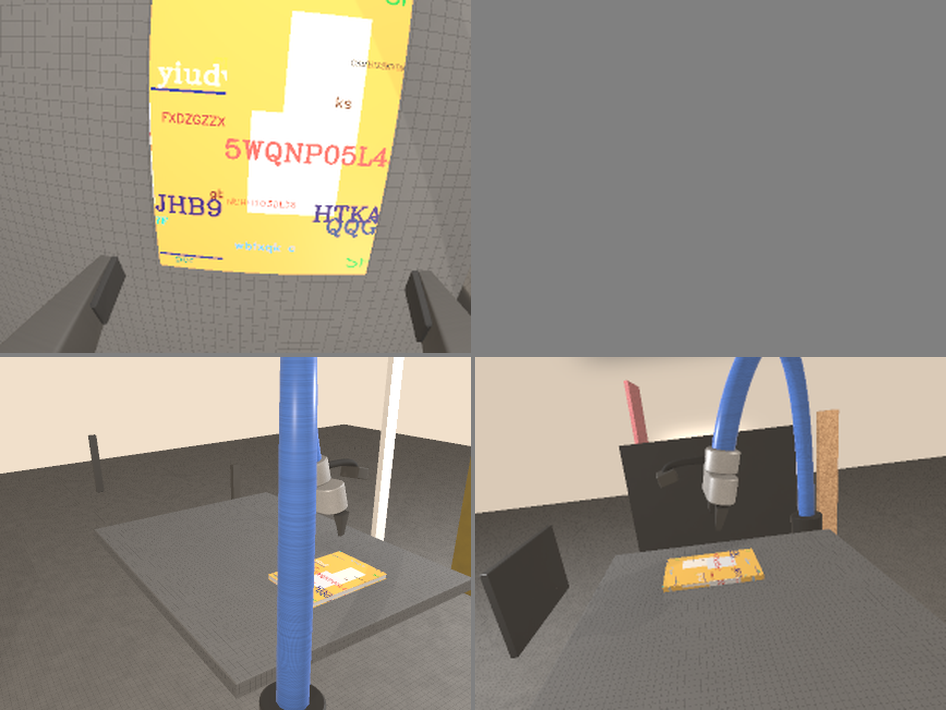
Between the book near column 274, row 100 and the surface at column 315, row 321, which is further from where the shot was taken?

the surface at column 315, row 321

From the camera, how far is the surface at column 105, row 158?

23.2cm

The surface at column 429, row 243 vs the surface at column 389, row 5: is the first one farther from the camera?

yes

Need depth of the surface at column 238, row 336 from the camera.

29.3cm

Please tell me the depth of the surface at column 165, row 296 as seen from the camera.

27.8cm

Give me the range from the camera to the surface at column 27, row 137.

23.2cm

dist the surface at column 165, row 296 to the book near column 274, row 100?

17.7cm

